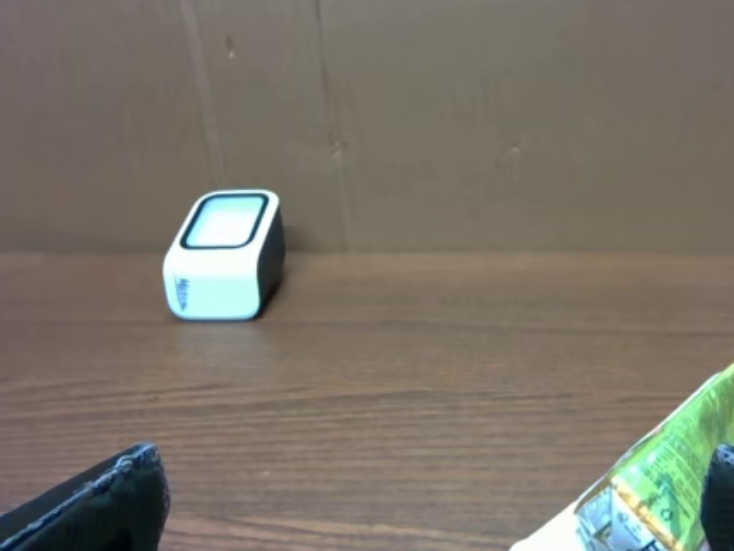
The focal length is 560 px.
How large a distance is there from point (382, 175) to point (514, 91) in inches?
6.57

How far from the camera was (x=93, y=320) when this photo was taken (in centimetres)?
56.5

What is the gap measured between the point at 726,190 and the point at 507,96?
0.820ft

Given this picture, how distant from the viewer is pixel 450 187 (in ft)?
1.985

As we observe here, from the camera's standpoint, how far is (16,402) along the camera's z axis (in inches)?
17.85

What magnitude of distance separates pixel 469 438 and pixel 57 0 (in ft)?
2.009

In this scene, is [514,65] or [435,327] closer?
[435,327]

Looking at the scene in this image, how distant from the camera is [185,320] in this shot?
0.546 m

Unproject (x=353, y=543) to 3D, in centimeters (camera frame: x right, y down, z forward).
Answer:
(-0.6, 14.3, 29.9)

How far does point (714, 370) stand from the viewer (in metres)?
0.388

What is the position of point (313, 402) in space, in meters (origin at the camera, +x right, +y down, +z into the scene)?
(-0.037, 0.093, 0.412)

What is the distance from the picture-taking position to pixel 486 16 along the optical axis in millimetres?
521

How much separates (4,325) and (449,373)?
440 mm

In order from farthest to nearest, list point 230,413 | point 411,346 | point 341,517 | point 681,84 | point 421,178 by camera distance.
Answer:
point 421,178
point 681,84
point 411,346
point 230,413
point 341,517

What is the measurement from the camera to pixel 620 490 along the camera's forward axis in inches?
8.00

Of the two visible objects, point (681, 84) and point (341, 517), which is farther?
point (681, 84)

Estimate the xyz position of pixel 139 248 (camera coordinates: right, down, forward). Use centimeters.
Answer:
(-28.3, -3.4, 73.5)

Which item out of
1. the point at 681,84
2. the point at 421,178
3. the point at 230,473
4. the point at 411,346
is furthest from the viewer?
the point at 421,178

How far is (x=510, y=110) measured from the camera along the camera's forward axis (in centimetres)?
55.3

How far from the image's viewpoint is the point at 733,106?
50.1 cm

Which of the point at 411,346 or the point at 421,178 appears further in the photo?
the point at 421,178

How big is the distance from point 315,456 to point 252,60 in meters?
0.422

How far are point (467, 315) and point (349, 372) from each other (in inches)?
4.96
